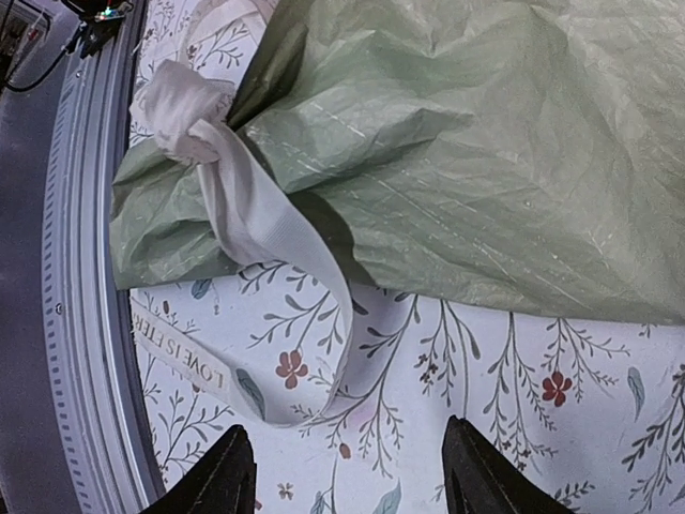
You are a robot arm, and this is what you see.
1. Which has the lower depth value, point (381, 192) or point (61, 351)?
point (381, 192)
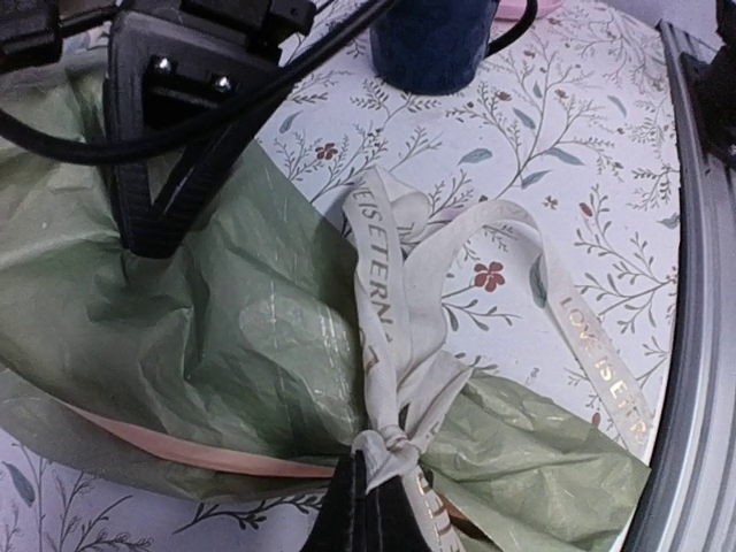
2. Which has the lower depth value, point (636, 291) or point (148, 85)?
point (148, 85)
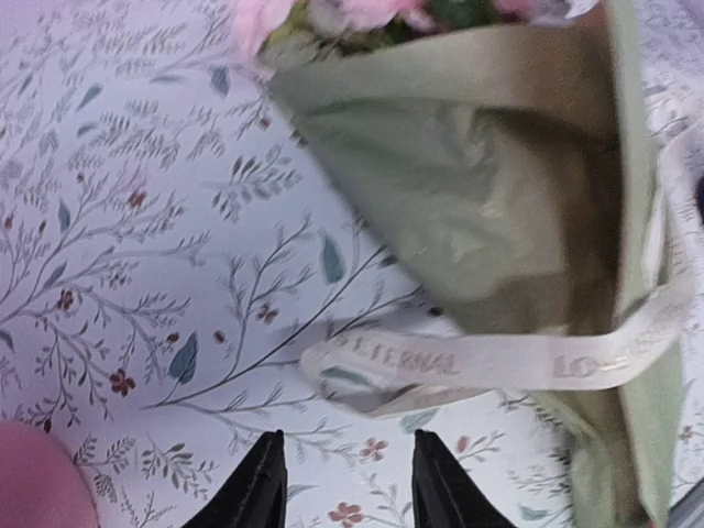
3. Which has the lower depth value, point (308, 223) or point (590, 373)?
point (590, 373)
